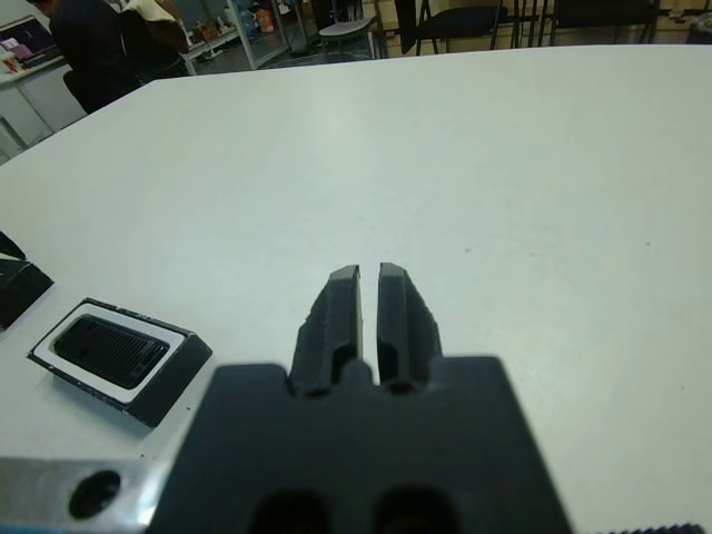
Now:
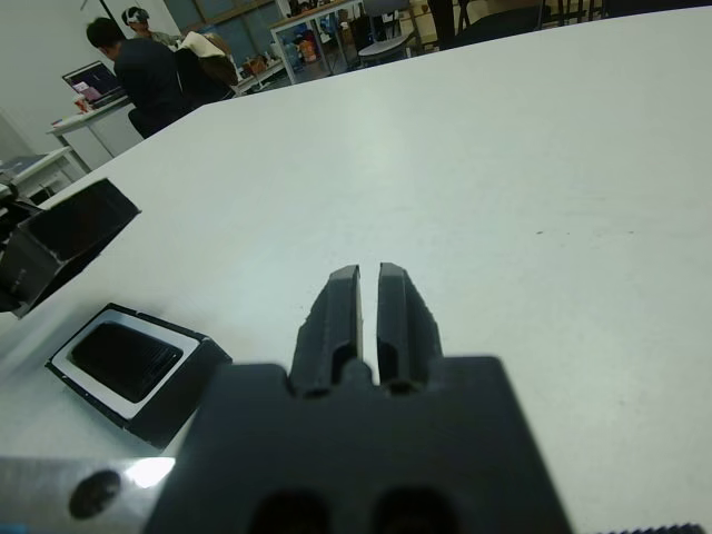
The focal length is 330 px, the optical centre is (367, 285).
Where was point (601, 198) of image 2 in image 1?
[517, 223]
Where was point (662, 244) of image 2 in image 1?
[555, 264]
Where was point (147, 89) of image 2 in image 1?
[87, 52]
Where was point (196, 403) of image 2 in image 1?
[182, 388]
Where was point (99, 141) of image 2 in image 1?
[30, 105]
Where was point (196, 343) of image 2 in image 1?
[181, 337]
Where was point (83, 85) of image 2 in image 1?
[13, 41]
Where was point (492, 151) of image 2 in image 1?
[439, 171]
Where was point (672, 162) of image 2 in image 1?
[574, 196]
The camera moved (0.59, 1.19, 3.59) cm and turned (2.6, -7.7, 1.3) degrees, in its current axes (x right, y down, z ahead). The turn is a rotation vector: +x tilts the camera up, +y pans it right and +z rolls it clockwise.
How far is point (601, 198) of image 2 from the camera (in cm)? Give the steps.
In image 1: (517, 223)
Lens distortion: small
Without the rotation = (517, 223) rotated by (-2.6, 7.7, -1.3) degrees = (571, 230)
Disparity in y = 230 − 198 = 32 px
Pixels from centre = 230 − 285 = -55 px
Depth = (focal length × move down − pixels from centre × move ahead) ÷ disparity = (330 × 1.19 − (-55) × 3.59) ÷ 32 = (392.7 − (-197.45)) ÷ 32 = 590.15 ÷ 32 = 18.4 cm
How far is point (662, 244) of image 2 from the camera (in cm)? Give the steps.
In image 1: (555, 264)
Lens distortion: small
Without the rotation = (555, 264) rotated by (-2.6, 7.7, -1.3) degrees = (618, 273)
Disparity in x = 618 − 662 = -44 px
Pixels from centre = 618 − 367 = 251 px
Depth = (focal length × move right − pixels from centre × move ahead) ÷ disparity = (330 × 0.59 − 251 × 3.59) ÷ (-44) = (194.7 − 901.09) ÷ (-44) = -706.39 ÷ (-44) = 16.1 cm
